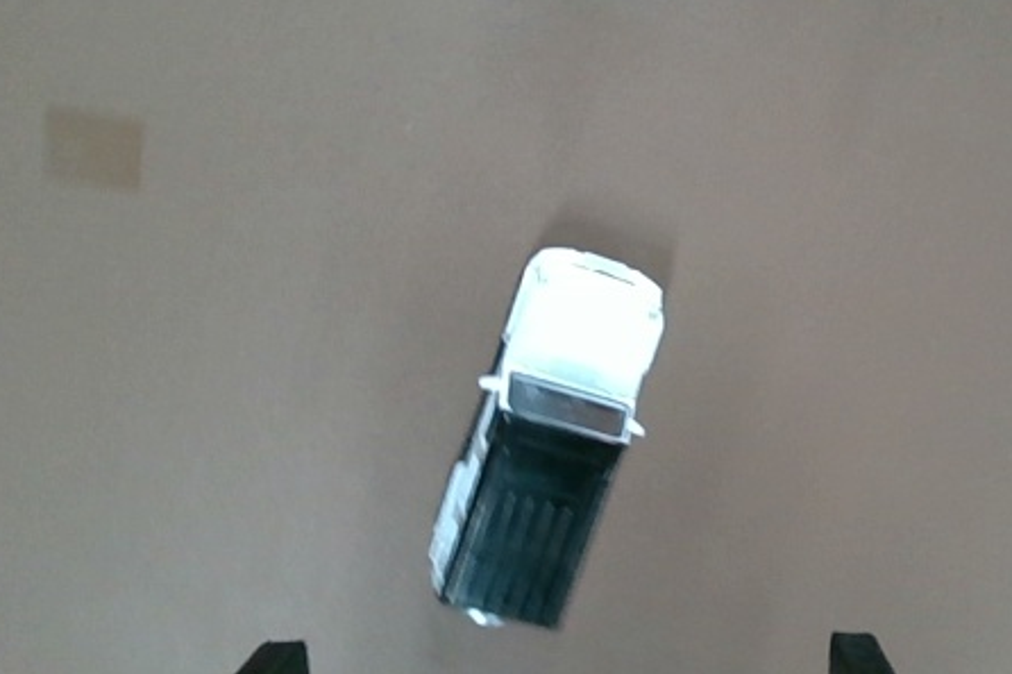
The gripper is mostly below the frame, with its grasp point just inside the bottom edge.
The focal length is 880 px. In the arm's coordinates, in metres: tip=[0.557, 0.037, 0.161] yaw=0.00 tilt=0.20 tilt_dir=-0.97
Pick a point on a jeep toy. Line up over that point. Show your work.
Jeep toy: pixel (547, 434)
Going straight down, the gripper lands at: (551, 420)
Gap right in the image ≈ -0.001 m
Gap up in the image ≈ -0.004 m
Image right, in the arm's axes = (cos(yaw), sin(yaw)) = (cos(0.00), sin(0.00)) = (1.000, 0.000)
Image up, in the arm's axes = (-sin(yaw), cos(yaw)) = (0.000, 1.000)
Move = gap right × image right + gap up × image up = -0.001 × (1.000, 0.000) + (-0.004) × (0.000, 1.000) = (-0.001, -0.004) m
New position = tip + move = (0.557, 0.037) + (-0.001, -0.004) = (0.556, 0.033) m
Length of the move = √((-0.001)² + (-0.004)²) = 0.004 m
Lined up to begin with (within 0.02 m)? 0.004 < 0.02, so yes
